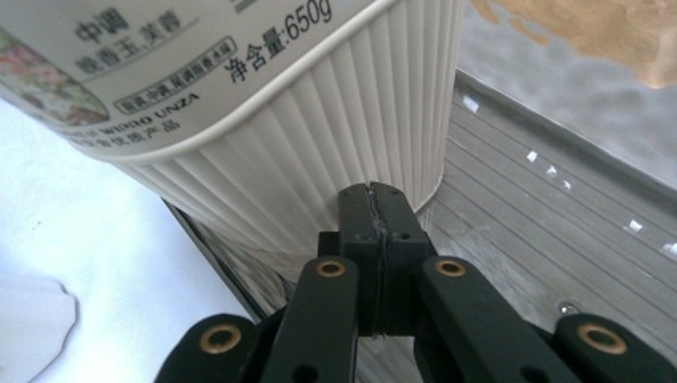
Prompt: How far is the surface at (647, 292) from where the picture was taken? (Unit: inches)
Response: ~5.3in

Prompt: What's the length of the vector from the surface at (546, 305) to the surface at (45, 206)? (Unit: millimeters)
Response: ~284mm

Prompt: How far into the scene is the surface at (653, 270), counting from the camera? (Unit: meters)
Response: ~0.137m

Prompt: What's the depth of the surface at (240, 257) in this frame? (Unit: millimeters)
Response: ~175mm

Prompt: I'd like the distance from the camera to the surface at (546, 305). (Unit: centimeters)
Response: ~13.9cm

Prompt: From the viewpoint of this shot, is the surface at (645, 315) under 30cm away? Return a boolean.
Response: true

